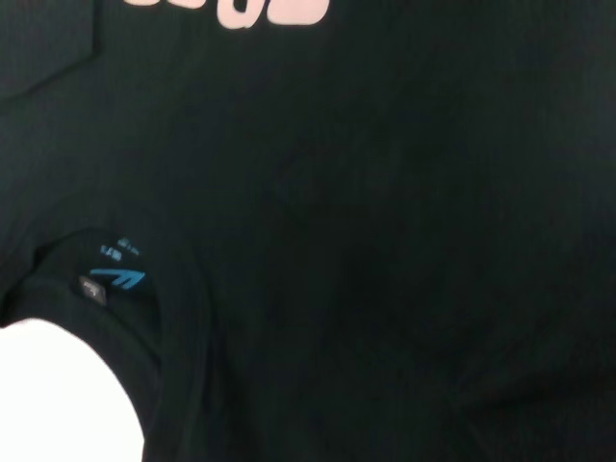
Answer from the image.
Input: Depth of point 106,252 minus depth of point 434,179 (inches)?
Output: 3.9 inches
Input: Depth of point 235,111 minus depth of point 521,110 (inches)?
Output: 3.1 inches
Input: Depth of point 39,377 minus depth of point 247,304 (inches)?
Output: 3.1 inches
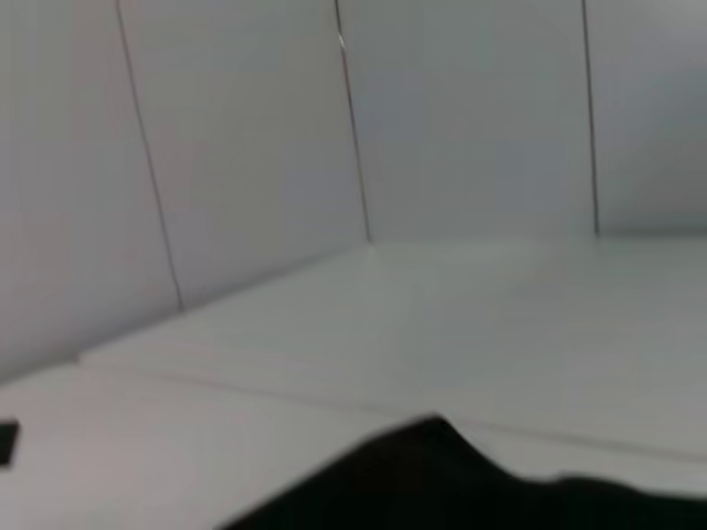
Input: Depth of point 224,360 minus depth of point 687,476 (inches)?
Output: 12.4 inches
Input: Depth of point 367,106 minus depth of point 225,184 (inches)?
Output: 6.4 inches
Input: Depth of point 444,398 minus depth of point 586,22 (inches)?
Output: -15.9 inches
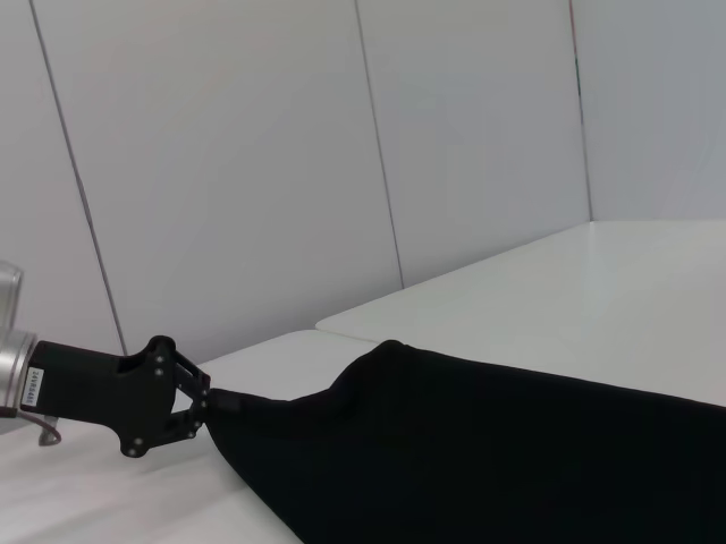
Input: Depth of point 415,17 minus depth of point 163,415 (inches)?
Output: 19.4 inches
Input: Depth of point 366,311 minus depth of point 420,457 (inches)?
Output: 16.4 inches
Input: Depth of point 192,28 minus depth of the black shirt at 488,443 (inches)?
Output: 13.4 inches
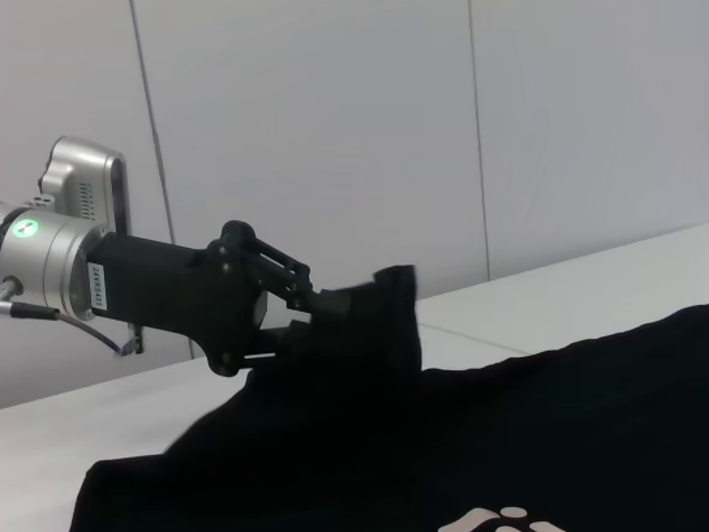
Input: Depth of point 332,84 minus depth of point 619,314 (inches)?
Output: 4.8 inches
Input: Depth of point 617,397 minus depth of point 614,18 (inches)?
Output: -19.3 inches
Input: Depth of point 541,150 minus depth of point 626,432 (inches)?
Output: 20.7 inches
